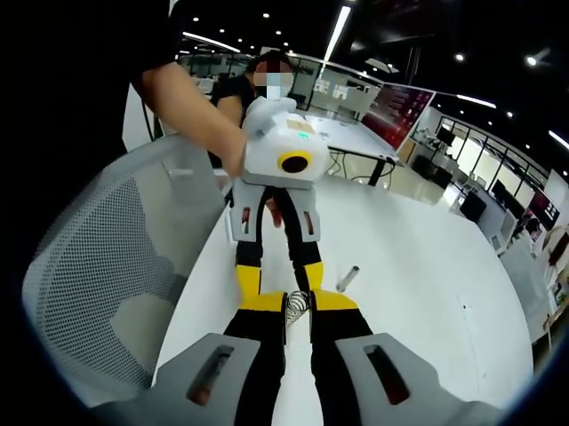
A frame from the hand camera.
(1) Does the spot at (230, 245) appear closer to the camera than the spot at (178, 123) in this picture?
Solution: No
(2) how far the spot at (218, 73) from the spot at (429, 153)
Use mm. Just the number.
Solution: 6236
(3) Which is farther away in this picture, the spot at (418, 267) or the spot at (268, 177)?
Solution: spot at (418, 267)
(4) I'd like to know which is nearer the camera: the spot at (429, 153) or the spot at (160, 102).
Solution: spot at (160, 102)
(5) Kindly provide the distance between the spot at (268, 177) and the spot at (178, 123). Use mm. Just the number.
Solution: 154
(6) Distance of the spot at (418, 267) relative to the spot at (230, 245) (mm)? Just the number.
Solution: 412
